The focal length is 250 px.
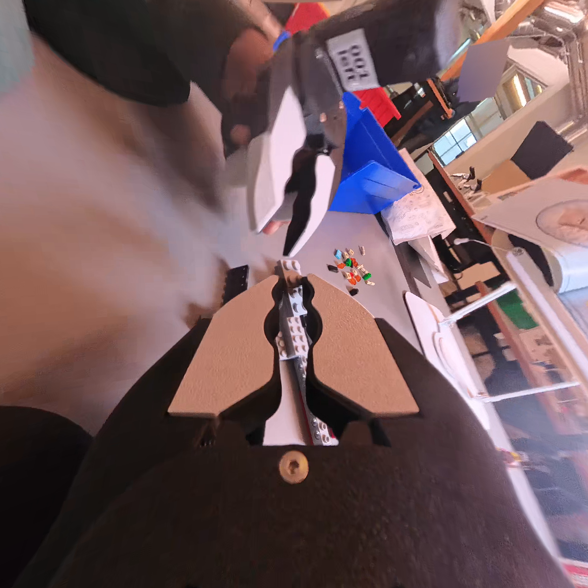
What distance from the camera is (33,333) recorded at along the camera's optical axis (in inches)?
4.43

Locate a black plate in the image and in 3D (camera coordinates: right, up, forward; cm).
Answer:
(235,281), at (-4.5, 1.0, 19.1)

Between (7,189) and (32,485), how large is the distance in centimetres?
14.5

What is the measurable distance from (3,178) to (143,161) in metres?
0.088

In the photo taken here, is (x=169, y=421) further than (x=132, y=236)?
No

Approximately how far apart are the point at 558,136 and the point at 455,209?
0.601 m

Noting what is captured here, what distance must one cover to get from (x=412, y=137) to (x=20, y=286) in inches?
161.51

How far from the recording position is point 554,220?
0.310m

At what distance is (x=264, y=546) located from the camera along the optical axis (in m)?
0.040

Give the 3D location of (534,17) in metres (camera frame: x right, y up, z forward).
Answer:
(3.113, 3.577, 3.193)

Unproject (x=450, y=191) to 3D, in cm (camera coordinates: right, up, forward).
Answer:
(123.0, 80.8, 194.0)

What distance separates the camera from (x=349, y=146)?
0.556 metres

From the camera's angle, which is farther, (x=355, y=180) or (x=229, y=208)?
(x=355, y=180)

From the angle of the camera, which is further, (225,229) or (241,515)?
(225,229)

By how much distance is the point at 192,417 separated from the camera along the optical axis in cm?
6.2

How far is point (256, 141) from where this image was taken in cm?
14.6

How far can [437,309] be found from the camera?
52.2 centimetres

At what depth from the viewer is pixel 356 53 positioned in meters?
0.173
